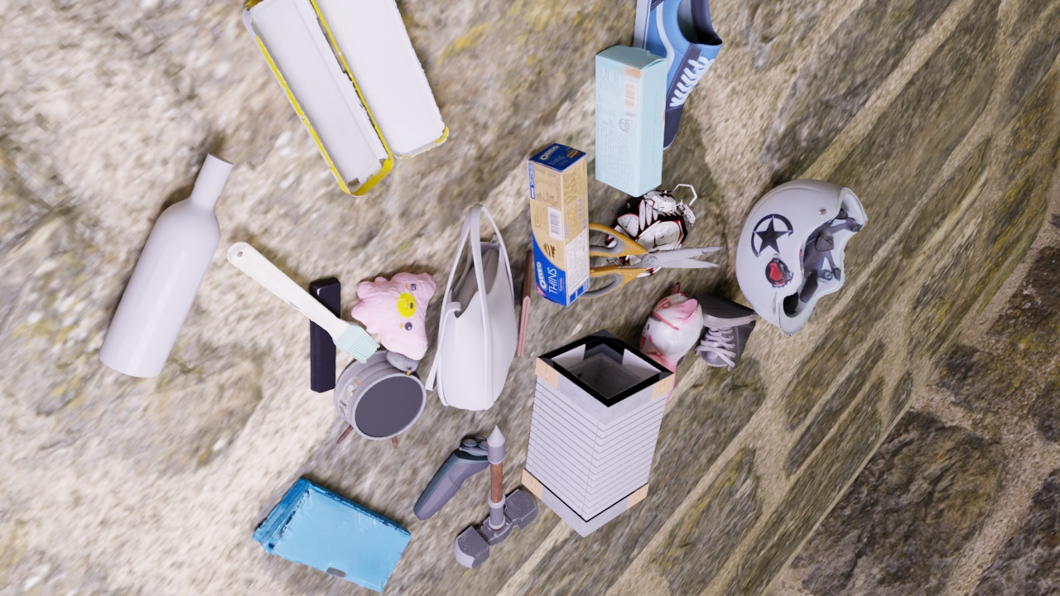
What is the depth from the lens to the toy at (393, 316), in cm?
83.3
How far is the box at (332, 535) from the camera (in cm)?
95.4
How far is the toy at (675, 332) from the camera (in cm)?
122.7
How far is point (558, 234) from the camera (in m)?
0.929
